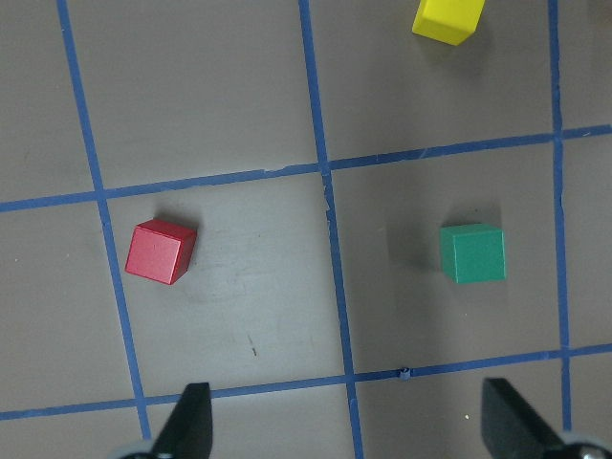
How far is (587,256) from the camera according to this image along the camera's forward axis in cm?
47.6

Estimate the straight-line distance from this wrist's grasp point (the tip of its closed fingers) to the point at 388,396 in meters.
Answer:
0.378

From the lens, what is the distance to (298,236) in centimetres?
47.9

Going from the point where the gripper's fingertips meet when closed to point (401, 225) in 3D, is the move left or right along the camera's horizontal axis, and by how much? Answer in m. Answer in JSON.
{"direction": "right", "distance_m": 0.086}

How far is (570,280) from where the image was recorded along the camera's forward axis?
0.480 metres

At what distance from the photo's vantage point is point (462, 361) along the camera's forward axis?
0.497 metres

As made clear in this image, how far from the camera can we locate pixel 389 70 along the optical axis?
1.478ft

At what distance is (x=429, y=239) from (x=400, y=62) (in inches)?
7.33

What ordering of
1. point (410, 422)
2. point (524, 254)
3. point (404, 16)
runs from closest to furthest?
1. point (404, 16)
2. point (524, 254)
3. point (410, 422)

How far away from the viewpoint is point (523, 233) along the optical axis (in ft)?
1.554

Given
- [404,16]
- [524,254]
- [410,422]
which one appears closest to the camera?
[404,16]

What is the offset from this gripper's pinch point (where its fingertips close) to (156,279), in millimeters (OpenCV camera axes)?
(-164, -8, 278)

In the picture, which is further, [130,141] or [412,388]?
[412,388]

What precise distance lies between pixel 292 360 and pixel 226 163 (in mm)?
231

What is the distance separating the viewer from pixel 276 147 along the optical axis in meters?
0.465

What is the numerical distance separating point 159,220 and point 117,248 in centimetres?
5.8

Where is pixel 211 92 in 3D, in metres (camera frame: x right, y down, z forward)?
(-0.102, -0.141, 0.457)

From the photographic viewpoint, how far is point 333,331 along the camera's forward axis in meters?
0.495

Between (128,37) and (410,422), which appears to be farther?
(410,422)

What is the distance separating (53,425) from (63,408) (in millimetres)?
25

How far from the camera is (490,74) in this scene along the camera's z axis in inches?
17.68

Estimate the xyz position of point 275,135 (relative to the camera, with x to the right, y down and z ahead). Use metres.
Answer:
(-0.036, -0.098, 0.463)

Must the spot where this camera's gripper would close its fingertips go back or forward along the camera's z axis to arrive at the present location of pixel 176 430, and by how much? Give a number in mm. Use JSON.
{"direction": "back", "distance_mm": 45}

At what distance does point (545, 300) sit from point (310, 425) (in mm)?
299

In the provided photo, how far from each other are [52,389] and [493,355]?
507 mm

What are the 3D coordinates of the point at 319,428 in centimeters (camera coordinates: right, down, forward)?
(1.1, 23.2, 51.3)

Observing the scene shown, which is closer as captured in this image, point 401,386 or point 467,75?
point 467,75
